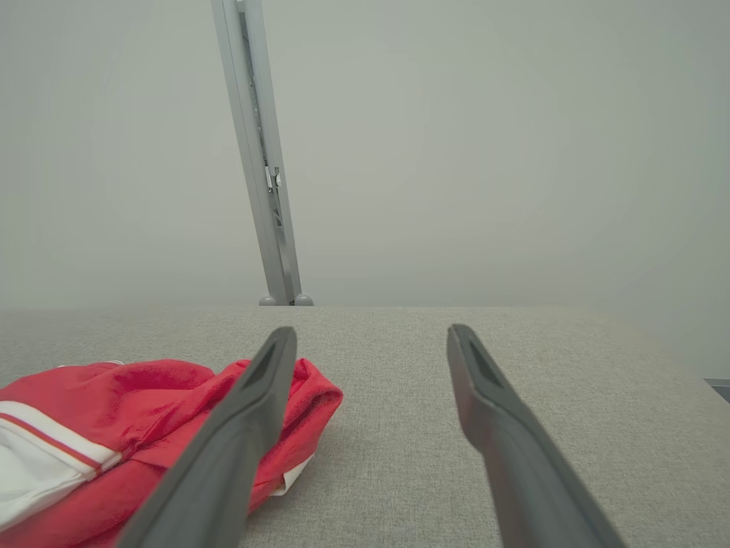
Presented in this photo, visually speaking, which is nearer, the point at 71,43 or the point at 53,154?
the point at 71,43

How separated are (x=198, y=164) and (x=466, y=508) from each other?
707 millimetres

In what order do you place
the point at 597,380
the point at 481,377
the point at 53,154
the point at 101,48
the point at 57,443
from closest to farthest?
1. the point at 481,377
2. the point at 57,443
3. the point at 597,380
4. the point at 101,48
5. the point at 53,154

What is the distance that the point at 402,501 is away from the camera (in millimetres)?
228

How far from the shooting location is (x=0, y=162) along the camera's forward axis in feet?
2.482

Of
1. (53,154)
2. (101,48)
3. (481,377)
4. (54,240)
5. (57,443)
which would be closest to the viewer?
(481,377)

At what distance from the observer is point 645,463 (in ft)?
0.812

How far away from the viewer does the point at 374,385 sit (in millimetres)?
330

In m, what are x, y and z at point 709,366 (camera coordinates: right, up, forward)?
(0.705, -0.188, 0.737)

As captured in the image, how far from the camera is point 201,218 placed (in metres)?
0.756

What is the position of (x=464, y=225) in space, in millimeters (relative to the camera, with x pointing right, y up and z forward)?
(181, 88, 702)

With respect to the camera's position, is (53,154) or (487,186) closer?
(487,186)

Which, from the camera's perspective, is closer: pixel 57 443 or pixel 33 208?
pixel 57 443

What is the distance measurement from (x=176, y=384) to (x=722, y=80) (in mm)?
816

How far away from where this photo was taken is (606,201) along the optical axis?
2.131 feet

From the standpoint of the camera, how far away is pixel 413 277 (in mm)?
760

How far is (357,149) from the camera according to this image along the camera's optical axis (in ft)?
2.217

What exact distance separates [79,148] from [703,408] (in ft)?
3.271

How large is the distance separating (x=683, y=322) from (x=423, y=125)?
0.626 meters

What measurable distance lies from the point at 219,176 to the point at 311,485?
2.045 ft

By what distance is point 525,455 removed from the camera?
0.211ft

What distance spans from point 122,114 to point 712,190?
1.021 meters

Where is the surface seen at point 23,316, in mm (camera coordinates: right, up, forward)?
(-478, -58, 511)
